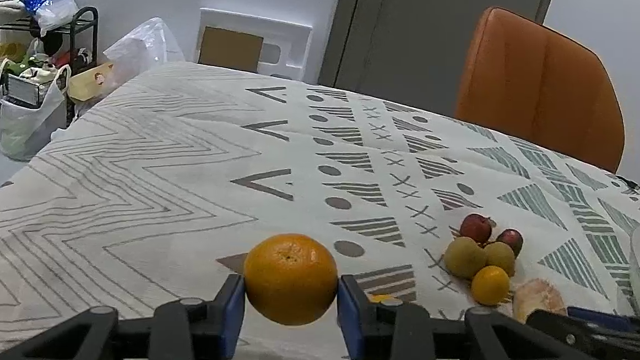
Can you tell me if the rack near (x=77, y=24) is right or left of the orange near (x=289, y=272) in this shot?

Left

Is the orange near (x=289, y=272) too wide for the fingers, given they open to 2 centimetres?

Yes

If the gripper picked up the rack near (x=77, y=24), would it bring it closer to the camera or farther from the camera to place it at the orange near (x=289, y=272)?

Closer

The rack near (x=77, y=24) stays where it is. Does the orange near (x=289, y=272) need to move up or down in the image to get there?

Up

